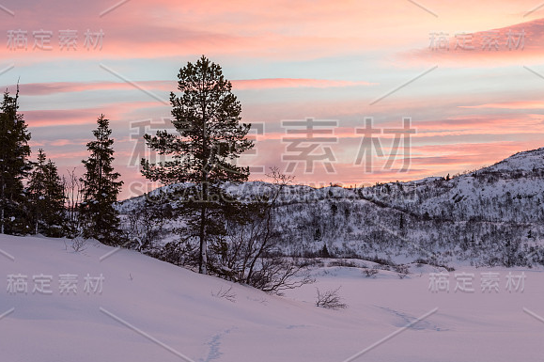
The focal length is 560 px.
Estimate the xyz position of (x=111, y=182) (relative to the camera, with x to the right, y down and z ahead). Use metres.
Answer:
(-10.08, 0.11, 35.38)

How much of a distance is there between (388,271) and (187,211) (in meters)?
24.3

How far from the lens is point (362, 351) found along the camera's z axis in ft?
33.7

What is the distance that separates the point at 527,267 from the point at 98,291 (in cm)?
4433

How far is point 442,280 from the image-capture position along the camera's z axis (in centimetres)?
3967

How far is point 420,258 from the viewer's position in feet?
219

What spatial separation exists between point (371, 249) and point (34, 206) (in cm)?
5248

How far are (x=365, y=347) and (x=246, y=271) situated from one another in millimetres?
28427

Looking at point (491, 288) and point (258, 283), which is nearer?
point (258, 283)

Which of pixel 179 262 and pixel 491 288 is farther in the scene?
pixel 491 288

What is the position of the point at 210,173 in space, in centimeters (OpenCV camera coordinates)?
(-271, -34, 2499)

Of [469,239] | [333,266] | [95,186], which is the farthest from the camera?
[469,239]

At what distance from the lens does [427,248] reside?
70409 mm

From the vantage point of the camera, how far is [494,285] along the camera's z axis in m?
37.3

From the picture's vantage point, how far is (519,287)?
117 ft

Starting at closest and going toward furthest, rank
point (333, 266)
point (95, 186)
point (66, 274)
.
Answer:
point (66, 274)
point (95, 186)
point (333, 266)

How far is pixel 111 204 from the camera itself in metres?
35.7

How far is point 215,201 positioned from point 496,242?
5118 centimetres

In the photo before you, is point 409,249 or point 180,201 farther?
point 409,249

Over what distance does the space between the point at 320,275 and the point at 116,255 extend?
1042 inches

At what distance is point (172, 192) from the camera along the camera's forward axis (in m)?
25.0

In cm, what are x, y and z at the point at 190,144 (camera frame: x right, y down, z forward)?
(-364, -164, 2506)

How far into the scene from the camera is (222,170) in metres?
24.9
